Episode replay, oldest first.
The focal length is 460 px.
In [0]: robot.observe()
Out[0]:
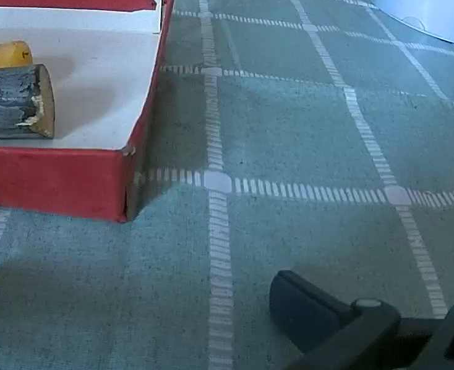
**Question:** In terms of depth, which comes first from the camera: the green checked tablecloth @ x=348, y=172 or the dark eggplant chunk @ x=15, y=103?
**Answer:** The dark eggplant chunk.

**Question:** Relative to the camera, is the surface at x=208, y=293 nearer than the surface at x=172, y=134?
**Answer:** Yes.

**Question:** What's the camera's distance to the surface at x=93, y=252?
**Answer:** 16.4 cm.

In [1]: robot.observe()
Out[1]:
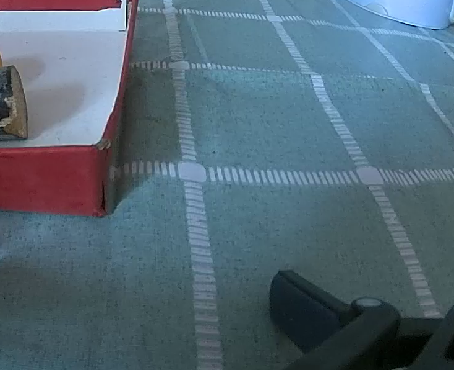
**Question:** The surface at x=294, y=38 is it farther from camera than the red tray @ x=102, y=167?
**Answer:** Yes.

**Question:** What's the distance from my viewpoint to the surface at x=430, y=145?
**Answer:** 26.0 cm.

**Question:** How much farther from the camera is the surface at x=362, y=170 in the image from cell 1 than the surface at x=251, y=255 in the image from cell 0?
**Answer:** 5.3 cm.

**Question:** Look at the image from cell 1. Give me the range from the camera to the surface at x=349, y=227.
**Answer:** 19.6 cm.

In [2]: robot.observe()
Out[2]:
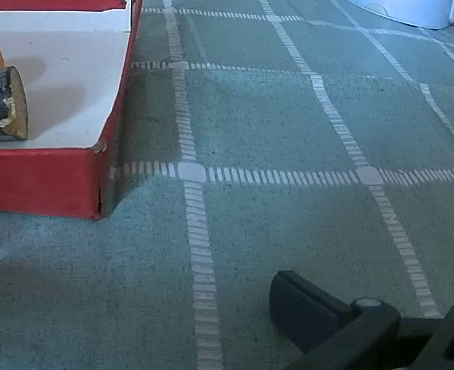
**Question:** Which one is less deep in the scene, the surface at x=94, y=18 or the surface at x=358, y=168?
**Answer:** The surface at x=358, y=168.

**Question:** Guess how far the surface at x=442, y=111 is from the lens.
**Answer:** 29.7 cm.

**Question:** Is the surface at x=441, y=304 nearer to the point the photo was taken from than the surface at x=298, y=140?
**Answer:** Yes.

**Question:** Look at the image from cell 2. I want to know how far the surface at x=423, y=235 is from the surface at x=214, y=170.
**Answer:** 10.3 cm.

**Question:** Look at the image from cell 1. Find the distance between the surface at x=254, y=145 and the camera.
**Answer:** 23.1 cm.

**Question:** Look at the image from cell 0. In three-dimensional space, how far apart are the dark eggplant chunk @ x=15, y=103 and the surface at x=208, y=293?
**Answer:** 11.4 cm.

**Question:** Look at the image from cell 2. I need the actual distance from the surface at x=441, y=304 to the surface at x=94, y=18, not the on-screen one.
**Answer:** 27.4 cm.

